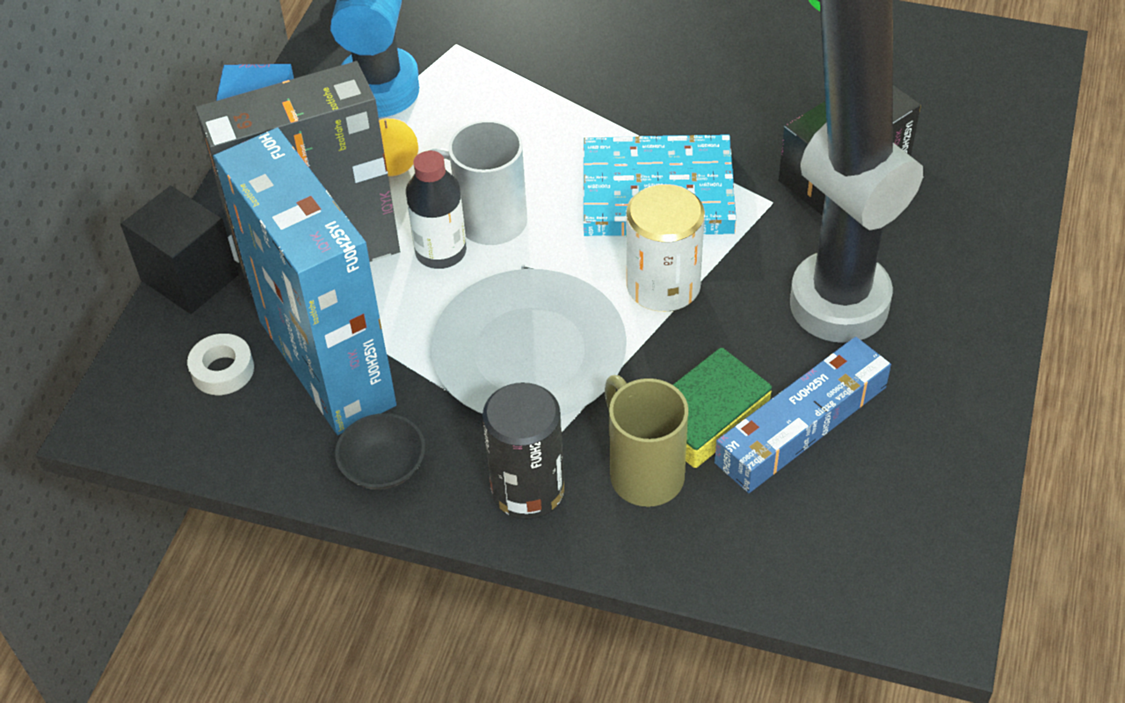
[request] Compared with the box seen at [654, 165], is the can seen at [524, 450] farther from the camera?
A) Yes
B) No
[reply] B
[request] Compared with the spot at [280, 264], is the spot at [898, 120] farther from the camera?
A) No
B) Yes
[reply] B
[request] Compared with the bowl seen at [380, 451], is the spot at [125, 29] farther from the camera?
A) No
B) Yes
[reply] B
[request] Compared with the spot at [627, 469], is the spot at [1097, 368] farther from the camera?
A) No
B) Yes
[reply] B
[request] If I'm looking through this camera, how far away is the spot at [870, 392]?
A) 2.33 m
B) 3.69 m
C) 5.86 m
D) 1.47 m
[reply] D
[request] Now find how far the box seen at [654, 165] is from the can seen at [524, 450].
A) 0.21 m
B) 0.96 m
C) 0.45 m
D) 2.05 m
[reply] C
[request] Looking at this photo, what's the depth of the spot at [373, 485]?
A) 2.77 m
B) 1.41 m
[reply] B
